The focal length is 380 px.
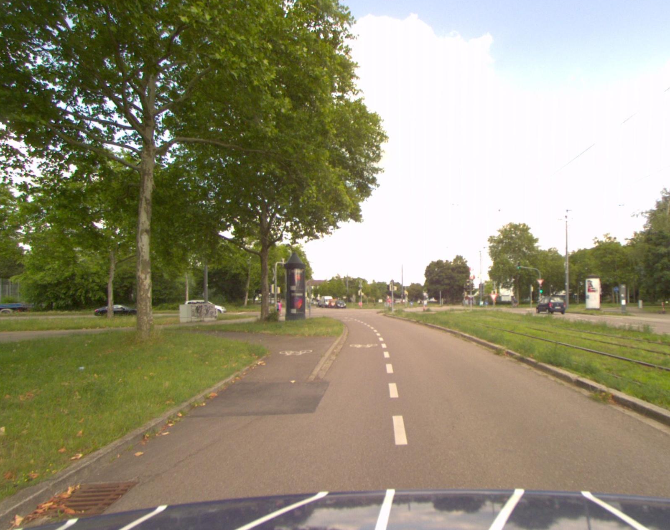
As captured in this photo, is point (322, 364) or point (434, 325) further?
point (434, 325)

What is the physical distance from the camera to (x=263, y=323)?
22.1 meters

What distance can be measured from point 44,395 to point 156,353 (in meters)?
3.88

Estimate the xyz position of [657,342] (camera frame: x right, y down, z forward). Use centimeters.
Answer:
(1074, 254, 1101)

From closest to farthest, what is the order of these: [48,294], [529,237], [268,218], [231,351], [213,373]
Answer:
1. [213,373]
2. [231,351]
3. [268,218]
4. [48,294]
5. [529,237]

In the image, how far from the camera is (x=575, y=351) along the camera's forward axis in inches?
392

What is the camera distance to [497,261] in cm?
7472

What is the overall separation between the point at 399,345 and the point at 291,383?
19.6 ft

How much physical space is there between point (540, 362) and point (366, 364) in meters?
4.07

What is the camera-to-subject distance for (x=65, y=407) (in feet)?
19.0

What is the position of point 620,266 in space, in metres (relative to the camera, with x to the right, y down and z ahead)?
(49.33, 0.08, 59.05)

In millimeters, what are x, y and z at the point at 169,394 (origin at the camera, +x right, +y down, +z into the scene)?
(-2563, 2071, 6335)

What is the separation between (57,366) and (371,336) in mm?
10183

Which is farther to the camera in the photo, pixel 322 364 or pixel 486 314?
pixel 486 314

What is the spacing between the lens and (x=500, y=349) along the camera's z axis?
10225 mm

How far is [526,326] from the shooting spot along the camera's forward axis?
63.6 feet

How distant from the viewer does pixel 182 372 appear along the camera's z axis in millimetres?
8017

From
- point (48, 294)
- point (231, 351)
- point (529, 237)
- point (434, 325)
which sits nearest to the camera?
point (231, 351)

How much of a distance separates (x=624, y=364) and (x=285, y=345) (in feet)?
32.8

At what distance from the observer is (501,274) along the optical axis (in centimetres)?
7506

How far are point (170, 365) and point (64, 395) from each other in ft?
8.25

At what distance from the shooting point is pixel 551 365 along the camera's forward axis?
22.3ft

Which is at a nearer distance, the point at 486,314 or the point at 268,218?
the point at 268,218
